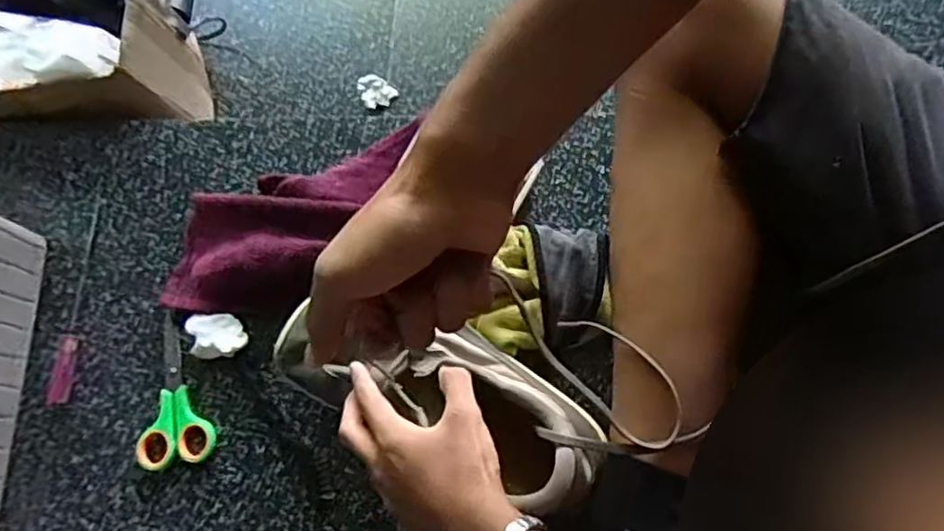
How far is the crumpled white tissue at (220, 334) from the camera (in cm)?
55.8
